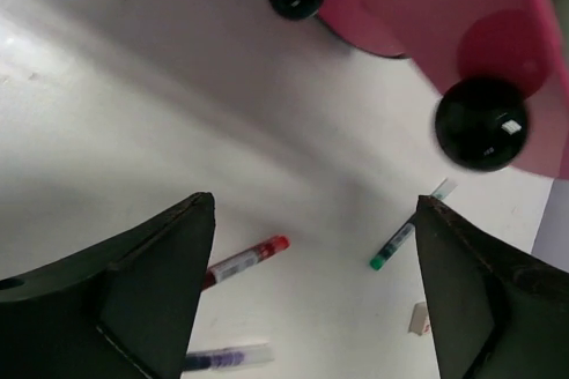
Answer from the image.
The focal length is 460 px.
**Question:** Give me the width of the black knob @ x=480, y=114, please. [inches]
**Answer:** 1.1 inches

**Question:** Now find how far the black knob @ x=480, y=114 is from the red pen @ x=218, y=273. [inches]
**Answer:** 7.5 inches

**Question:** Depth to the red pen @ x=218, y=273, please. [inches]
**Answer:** 10.5 inches

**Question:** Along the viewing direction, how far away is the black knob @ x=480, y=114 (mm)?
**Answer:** 135 millimeters

